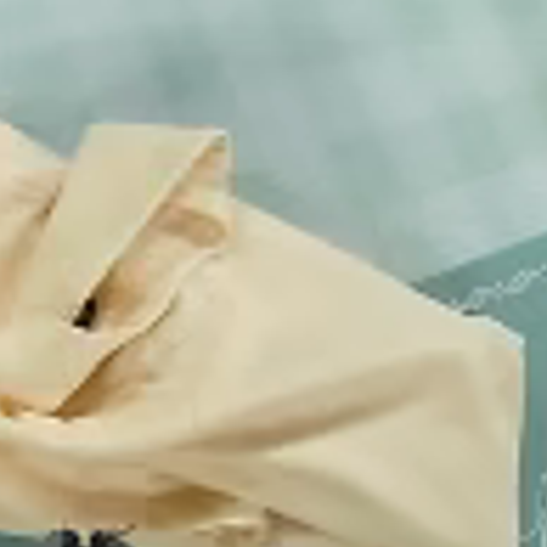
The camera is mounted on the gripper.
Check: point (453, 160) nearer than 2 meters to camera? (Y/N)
Y.
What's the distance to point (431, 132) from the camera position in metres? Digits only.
0.724
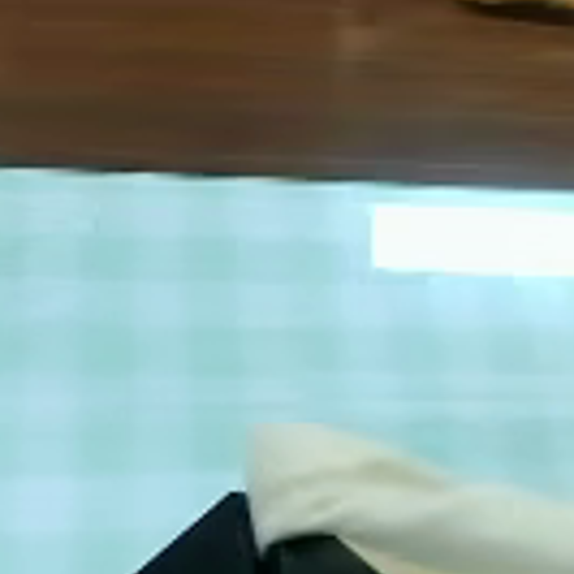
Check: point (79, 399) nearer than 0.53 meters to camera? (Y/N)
N.
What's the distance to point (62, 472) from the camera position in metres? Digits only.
0.678
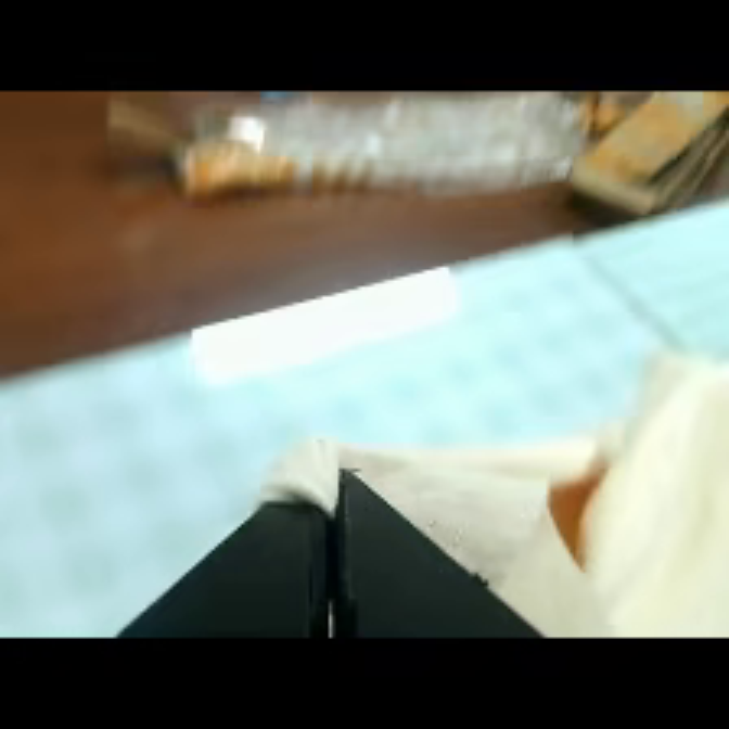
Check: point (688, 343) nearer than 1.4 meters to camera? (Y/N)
Y.
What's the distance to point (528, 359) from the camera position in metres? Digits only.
0.949
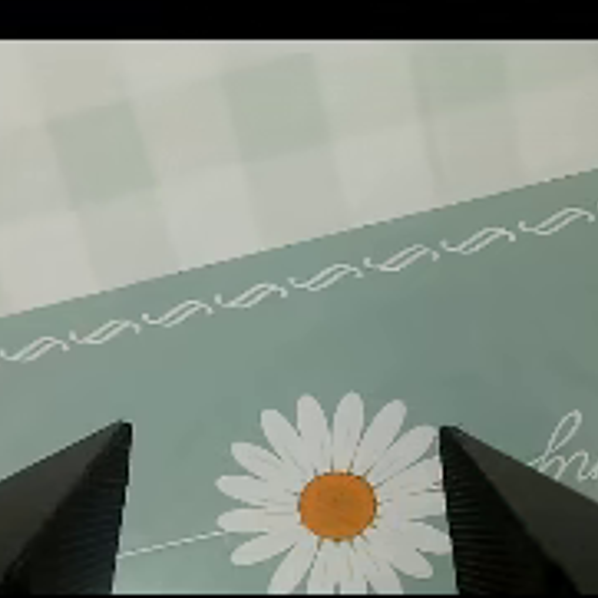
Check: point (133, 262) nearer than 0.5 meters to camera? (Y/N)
Y.
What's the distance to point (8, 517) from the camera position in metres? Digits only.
0.086
